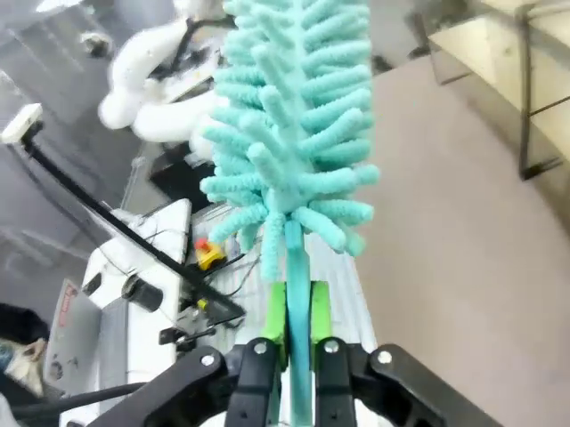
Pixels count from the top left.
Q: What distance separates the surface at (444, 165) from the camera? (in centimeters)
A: 64.7 cm
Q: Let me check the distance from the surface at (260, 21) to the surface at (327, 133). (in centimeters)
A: 5.3 cm
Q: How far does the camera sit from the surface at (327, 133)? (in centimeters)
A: 10.9 cm
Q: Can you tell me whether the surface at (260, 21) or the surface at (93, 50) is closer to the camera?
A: the surface at (260, 21)
